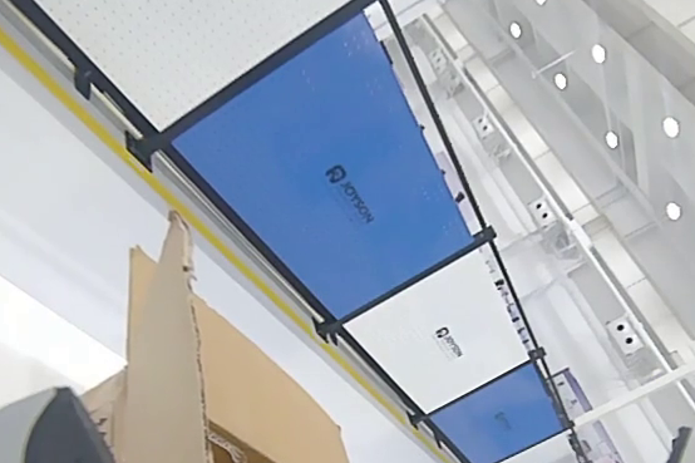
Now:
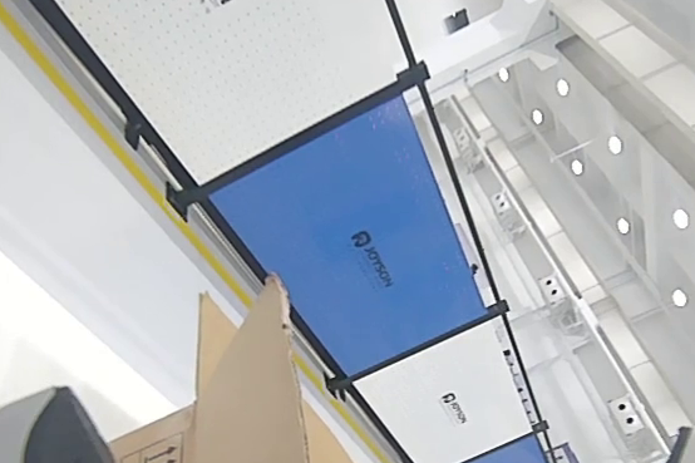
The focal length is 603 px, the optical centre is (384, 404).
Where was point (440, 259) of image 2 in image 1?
[422, 189]
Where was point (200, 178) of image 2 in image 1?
[159, 124]
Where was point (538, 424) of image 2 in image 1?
[536, 352]
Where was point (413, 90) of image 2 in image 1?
[375, 8]
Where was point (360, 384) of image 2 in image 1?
[351, 326]
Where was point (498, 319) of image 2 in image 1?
[486, 247]
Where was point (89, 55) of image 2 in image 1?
[27, 2]
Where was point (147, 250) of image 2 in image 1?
[113, 207]
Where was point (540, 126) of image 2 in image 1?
[518, 39]
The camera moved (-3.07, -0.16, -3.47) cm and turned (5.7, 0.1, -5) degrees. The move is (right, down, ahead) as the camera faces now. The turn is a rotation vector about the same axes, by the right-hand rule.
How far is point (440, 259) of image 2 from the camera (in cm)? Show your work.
In image 1: (422, 189)
Lens distortion: small
Without the rotation = (422, 189) rotated by (-5.7, -0.1, 5) degrees = (435, 258)
Parallax in x = 435 - 440 = -5 px, too small to triangulate
Depth by eye: about 306.0 cm
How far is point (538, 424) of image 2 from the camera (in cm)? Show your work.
In image 1: (536, 352)
Lens distortion: small
Without the rotation = (536, 352) rotated by (-5.7, -0.1, 5) degrees = (536, 425)
Parallax in x = 536 - 538 = -2 px, too small to triangulate
Depth by eye: about 433.8 cm
